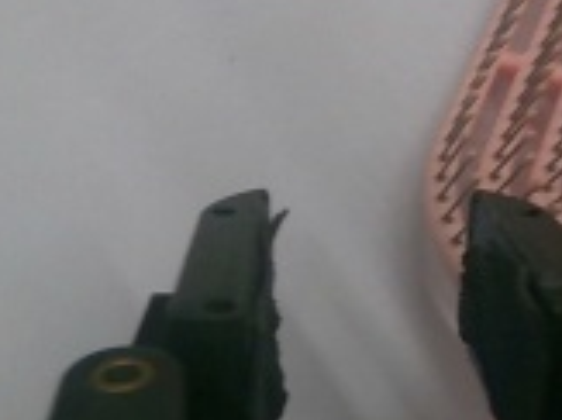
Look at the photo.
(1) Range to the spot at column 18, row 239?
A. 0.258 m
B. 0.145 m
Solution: B
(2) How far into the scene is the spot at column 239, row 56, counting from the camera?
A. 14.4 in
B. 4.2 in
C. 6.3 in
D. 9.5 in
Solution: C
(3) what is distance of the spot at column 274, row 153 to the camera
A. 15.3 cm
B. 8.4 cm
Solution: A
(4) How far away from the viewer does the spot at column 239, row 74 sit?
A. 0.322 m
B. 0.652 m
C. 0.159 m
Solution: C
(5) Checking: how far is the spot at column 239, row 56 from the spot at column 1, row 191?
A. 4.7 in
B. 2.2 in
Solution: B
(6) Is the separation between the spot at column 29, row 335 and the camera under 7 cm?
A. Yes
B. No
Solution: B
